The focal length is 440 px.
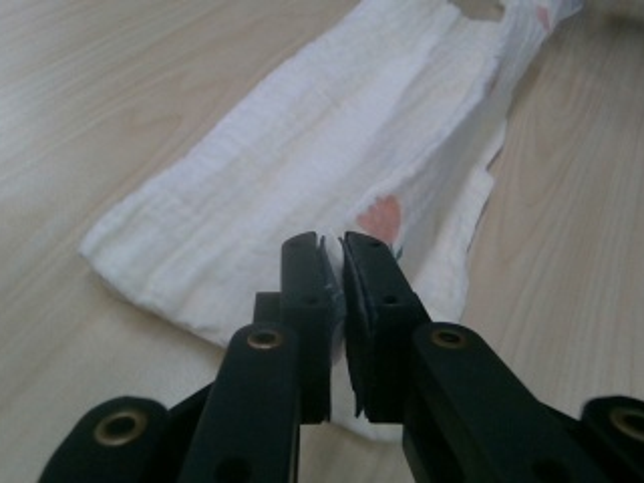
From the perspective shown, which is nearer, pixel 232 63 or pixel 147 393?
pixel 147 393

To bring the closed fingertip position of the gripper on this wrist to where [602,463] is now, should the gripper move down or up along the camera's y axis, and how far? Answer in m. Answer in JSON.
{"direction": "down", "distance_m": 0.020}

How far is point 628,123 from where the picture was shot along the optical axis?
0.907 ft

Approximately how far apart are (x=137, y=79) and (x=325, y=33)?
0.113m

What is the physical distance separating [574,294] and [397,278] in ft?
0.472

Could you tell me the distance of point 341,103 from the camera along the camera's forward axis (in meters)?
0.228

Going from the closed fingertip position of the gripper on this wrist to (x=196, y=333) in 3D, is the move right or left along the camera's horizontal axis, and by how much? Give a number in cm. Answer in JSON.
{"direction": "left", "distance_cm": 4.4}

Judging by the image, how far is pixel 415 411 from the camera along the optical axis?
7.2 cm

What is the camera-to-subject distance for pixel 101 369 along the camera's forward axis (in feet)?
0.461

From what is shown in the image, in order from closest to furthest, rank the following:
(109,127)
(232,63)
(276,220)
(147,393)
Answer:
(147,393)
(276,220)
(109,127)
(232,63)

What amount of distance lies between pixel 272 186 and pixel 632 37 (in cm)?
32.6

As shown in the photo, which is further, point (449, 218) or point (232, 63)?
point (232, 63)

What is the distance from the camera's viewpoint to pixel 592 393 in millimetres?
170

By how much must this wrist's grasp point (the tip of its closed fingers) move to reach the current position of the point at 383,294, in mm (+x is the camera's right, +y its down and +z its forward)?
(10, 2, -33)

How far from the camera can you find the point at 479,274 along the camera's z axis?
191 mm

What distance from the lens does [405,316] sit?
77 millimetres

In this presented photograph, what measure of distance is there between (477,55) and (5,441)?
0.987 ft

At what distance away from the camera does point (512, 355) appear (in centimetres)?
17.2

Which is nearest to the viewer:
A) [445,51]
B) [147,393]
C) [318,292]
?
[318,292]

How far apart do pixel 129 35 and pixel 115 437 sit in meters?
0.258

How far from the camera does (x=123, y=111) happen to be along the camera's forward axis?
0.691ft

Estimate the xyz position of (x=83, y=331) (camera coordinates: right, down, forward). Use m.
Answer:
(-0.084, 0.031, 0.146)

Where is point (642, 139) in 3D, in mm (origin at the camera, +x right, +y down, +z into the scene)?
(187, -60, 270)

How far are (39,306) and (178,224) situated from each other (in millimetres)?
57

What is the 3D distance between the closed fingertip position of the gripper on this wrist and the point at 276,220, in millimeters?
69

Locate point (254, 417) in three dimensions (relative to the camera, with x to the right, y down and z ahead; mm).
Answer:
(-9, 23, 55)

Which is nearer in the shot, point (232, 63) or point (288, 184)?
point (288, 184)
